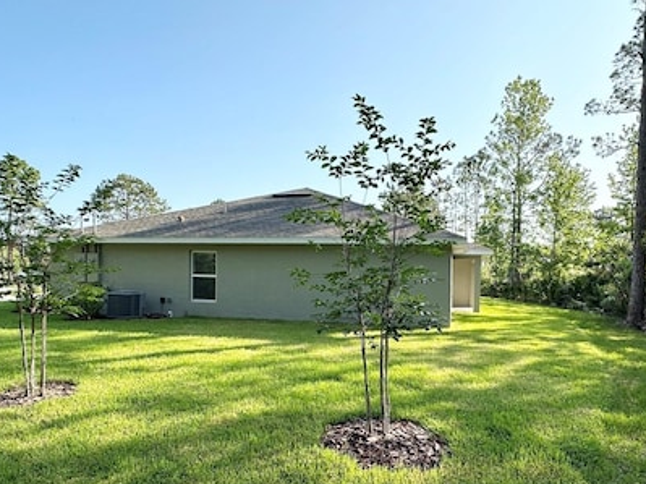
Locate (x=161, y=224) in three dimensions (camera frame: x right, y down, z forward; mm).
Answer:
(-4876, -436, 13651)

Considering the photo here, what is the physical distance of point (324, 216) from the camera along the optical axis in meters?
3.74

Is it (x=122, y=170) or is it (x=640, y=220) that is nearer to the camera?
(x=640, y=220)

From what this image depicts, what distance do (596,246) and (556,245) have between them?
2996 millimetres

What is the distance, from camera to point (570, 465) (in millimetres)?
2925

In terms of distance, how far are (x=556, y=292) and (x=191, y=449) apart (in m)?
18.0

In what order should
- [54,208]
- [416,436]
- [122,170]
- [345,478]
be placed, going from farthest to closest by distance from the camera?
[122,170] → [54,208] → [416,436] → [345,478]

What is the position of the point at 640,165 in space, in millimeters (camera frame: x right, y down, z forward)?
(8296, -1952, 10272)

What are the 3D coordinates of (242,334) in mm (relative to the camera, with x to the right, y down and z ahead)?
(-1671, 2028, 9008)

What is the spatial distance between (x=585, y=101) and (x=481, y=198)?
37.0 feet

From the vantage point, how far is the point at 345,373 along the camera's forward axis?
5.70 metres

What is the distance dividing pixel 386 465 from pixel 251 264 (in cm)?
904

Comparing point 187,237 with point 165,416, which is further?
point 187,237

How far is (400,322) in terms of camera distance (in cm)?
362

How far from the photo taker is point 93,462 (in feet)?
10.6

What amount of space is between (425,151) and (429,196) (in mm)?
401

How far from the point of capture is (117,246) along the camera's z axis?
42.6 ft

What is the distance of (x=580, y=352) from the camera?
7145 millimetres

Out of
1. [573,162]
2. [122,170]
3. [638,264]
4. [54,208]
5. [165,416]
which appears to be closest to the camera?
[165,416]

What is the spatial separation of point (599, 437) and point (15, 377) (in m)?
6.84

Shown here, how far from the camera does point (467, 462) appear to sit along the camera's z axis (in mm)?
3018

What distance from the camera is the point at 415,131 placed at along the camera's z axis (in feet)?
11.3

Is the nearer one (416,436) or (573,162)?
(416,436)
